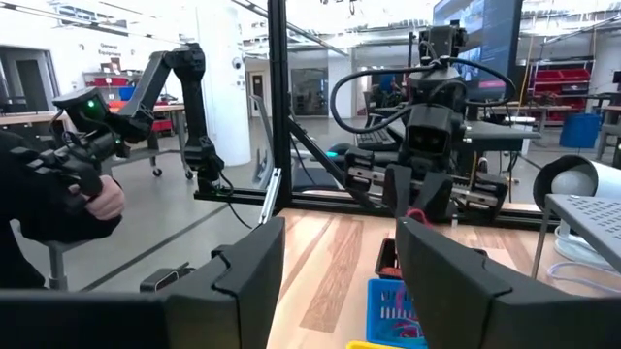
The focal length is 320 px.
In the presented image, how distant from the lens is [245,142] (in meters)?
4.25

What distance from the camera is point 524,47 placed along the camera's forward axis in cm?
472.0

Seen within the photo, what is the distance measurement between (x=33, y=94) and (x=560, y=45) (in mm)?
7814

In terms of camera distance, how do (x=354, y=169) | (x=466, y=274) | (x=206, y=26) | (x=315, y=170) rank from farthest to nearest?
(x=206, y=26) > (x=315, y=170) > (x=354, y=169) > (x=466, y=274)

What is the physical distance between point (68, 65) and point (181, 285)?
609.3 cm

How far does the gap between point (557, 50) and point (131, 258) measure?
615.6 centimetres

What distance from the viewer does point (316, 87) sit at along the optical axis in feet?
16.64

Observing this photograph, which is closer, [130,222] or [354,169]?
[354,169]

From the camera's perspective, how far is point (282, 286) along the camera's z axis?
49.9cm

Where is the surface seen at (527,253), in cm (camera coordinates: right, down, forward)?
(40.2, 14.5, 57.8)

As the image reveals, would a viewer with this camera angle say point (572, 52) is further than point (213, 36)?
Yes

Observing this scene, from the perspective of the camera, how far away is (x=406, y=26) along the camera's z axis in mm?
4932

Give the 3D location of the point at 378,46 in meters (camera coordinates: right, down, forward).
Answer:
(1.099, -2.081, 5.041)

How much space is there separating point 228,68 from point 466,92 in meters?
3.94

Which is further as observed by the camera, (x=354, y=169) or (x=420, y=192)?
(x=354, y=169)

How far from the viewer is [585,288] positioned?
0.47 metres

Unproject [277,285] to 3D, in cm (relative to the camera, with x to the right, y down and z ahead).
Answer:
(-1.0, 3.3, 9.4)

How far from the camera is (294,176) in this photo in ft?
3.20

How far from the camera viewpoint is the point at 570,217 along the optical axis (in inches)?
14.20

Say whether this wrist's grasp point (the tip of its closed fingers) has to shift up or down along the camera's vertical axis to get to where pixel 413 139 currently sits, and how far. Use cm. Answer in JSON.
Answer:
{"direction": "up", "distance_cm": 6.0}

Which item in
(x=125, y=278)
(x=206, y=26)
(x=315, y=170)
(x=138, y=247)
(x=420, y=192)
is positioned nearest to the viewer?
(x=420, y=192)

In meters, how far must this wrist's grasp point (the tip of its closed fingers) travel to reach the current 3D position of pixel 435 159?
0.29

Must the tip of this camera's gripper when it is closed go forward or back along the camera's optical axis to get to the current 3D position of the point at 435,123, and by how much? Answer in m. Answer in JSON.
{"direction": "forward", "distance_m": 0.232}

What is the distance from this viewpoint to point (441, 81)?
377 mm

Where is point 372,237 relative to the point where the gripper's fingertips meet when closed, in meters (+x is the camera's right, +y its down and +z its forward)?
(0.118, 0.111, 0.550)

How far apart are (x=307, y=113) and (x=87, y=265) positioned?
12.281 ft

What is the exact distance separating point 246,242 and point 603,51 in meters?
6.39
